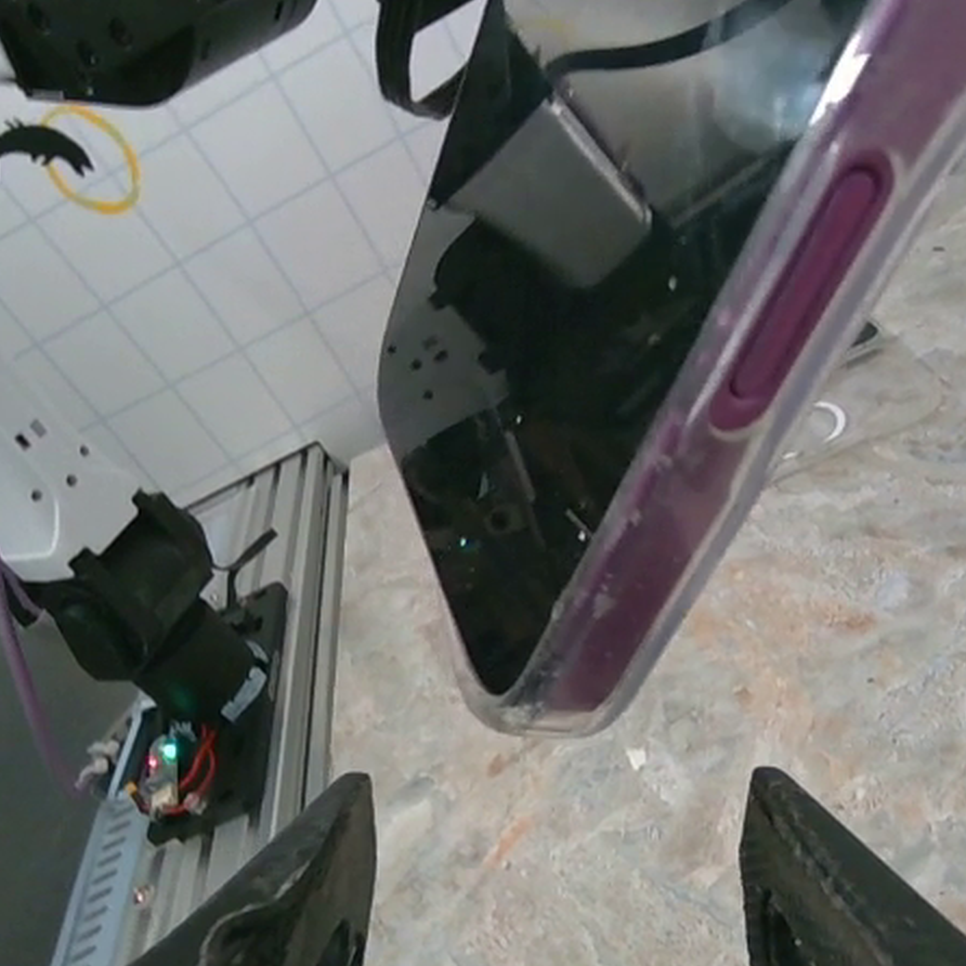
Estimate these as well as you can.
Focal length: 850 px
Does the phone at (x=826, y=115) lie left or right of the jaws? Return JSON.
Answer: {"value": "right"}
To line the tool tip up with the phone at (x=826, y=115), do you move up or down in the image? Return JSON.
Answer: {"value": "up"}
